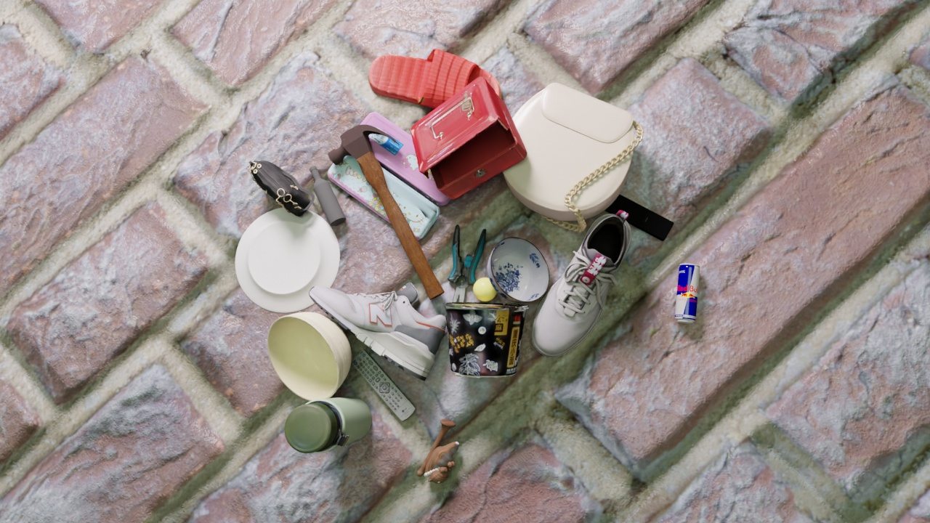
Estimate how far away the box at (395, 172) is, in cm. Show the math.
Edge pixels: (330, 165), (427, 233)
True span parallel to the image plane: about 20.7 cm
Span in pixels = sqrt((427 - 330)^2 + (233 - 165)^2) = 118 px
Focal length: about 670 px
Distance from the camera = focal length * true span / span in pixels = 670 * 20.7 / 118 = 117.5 cm
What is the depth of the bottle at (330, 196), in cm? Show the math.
Edge pixels: (312, 166), (339, 224)
True span parallel to the image plane: about 11.2 cm
Span in pixels = sqrt((339 - 312)^2 + (224 - 166)^2) = 64 px
Distance from the camera = focal length * true span / span in pixels = 670 * 11.2 / 64 = 117.2 cm
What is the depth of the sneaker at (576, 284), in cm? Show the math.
Edge pixels: (625, 212), (544, 355)
True span parallel to the image plane: about 25.9 cm
Span in pixels = sqrt((625 - 544)^2 + (355 - 212)^2) = 164 px
Distance from the camera = focal length * true span / span in pixels = 670 * 25.9 / 164 = 105.8 cm
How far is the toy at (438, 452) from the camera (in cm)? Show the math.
Edge pixels: (455, 424), (428, 480)
True span parallel to the image plane: about 10.0 cm
Span in pixels = sqrt((455 - 428)^2 + (480 - 424)^2) = 62 px
Distance from the camera = focal length * true span / span in pixels = 670 * 10.0 / 62 = 108.1 cm
